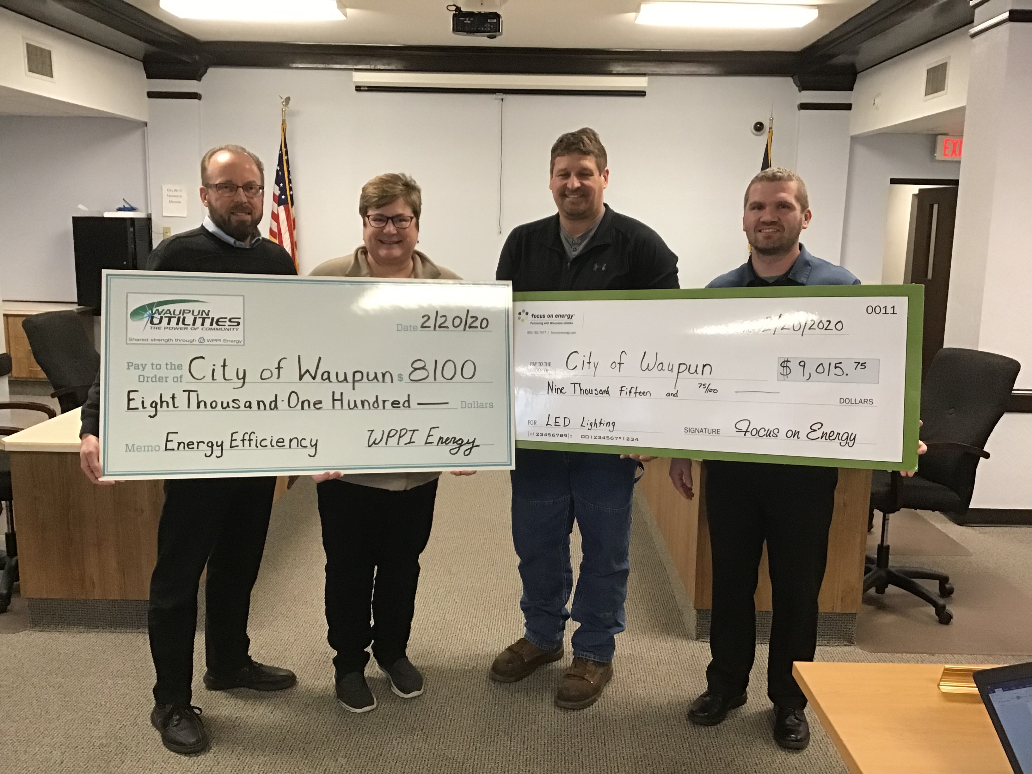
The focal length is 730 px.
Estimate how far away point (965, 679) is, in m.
1.141
